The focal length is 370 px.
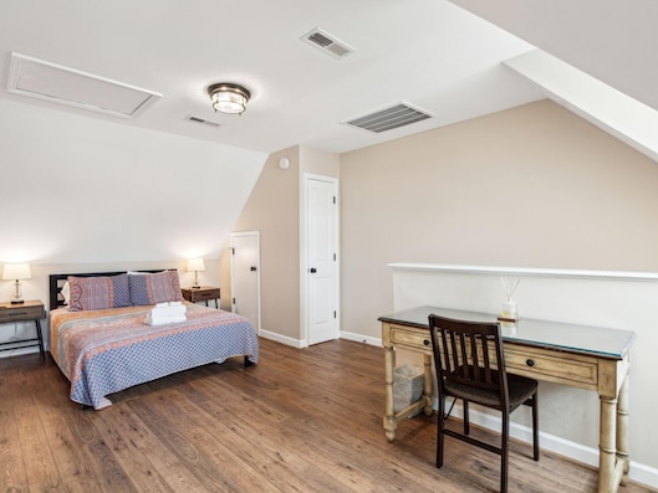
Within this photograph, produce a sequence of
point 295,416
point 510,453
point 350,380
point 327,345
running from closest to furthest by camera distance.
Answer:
1. point 510,453
2. point 295,416
3. point 350,380
4. point 327,345

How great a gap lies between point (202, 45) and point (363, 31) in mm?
1005

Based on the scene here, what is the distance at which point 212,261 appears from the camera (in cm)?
608

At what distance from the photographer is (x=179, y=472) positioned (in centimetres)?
213

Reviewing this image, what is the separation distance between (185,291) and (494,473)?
4666mm

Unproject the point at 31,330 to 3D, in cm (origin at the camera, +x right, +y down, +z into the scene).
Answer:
(-366, 104, 437)

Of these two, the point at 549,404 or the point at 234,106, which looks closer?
the point at 549,404

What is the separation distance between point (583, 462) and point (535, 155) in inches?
94.7

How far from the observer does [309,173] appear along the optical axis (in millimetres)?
4689

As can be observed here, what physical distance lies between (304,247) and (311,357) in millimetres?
1316

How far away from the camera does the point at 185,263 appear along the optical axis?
574cm

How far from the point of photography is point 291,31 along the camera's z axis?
2.17 m

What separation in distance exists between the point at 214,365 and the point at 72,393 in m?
1.40

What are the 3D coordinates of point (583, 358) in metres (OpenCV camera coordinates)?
(1.21, 0.53, 1.83)

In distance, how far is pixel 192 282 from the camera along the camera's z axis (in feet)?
19.1

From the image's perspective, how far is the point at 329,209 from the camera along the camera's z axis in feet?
16.3

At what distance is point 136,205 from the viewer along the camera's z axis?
15.1 feet

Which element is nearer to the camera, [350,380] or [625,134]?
[625,134]

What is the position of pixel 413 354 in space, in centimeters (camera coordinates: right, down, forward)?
(72, 93, 322)

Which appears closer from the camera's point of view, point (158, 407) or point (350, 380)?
point (158, 407)

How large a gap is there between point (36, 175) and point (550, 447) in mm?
4955

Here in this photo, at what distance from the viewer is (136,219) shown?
4.77 meters

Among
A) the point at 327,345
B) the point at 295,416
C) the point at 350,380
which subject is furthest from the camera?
the point at 327,345
